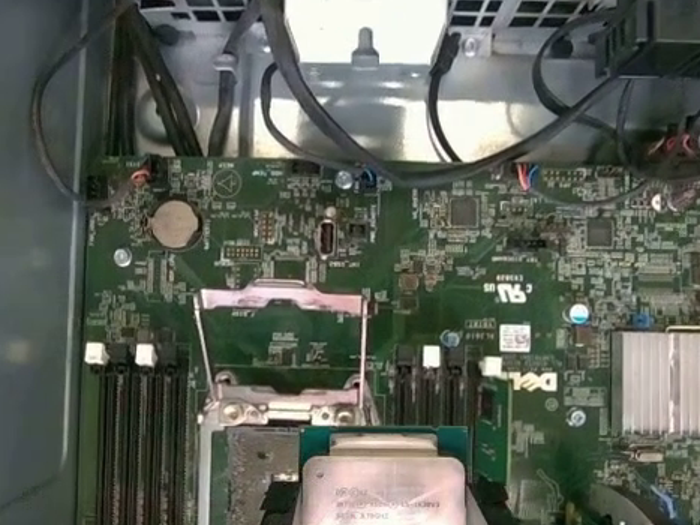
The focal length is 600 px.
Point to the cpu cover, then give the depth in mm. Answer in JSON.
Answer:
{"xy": [282, 299], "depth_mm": 253}

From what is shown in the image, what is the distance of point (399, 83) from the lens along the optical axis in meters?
0.271

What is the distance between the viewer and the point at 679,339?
23.9cm

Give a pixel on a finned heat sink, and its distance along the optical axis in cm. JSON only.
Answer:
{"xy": [670, 383], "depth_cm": 23.9}

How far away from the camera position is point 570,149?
0.266 metres

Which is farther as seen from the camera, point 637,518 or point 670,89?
point 670,89

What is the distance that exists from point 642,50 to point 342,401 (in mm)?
167

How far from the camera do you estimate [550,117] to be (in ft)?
0.886

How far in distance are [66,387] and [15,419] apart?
3.5 cm

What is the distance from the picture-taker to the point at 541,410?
248 millimetres

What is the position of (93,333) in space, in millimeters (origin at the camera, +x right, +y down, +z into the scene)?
(-109, 30, 253)

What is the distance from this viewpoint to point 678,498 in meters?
0.245

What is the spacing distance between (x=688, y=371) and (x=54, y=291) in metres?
0.256

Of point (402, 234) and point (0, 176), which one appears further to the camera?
point (402, 234)

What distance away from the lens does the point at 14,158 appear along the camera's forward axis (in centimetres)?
20.5

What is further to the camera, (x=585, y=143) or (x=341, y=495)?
(x=585, y=143)

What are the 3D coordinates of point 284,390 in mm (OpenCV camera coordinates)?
(-28, 54, 250)

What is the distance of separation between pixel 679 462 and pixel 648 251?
90 mm

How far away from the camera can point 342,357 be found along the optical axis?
251 millimetres
